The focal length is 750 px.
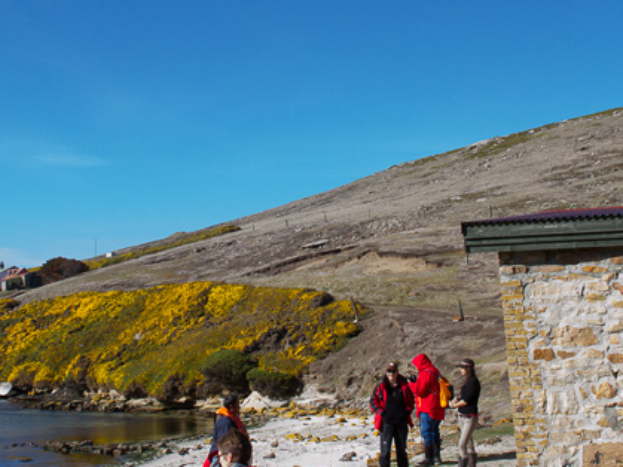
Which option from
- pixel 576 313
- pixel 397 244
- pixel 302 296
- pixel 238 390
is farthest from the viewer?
pixel 397 244

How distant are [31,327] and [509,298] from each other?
4988cm

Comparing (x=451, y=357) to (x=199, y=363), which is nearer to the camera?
(x=451, y=357)

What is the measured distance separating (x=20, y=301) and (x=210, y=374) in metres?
36.8

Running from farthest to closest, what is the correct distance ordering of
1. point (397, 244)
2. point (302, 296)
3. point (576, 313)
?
point (397, 244), point (302, 296), point (576, 313)

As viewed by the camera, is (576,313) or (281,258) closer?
(576,313)

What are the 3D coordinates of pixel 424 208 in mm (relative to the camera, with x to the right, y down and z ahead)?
(10084, -2190, 67970)

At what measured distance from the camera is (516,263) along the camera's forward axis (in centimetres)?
963

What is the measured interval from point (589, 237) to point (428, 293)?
30200 millimetres

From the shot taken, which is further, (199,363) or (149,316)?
(149,316)

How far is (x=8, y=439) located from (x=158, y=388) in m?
9.44

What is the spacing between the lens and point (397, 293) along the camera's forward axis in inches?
1583

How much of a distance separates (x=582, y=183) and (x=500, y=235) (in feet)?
198

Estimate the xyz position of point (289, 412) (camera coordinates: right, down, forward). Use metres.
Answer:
(-0.90, 7.07, 29.56)

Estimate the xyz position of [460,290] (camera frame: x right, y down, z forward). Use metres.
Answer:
(7.60, 2.95, 39.01)

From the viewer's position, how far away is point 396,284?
41677mm

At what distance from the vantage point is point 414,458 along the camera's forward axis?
1570 cm

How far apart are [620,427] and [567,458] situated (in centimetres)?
72

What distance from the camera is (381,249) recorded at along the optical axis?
1971 inches

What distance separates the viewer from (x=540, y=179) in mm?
72919

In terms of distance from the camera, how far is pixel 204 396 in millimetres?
35133

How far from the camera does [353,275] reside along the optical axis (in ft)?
152

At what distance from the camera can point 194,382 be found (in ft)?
117
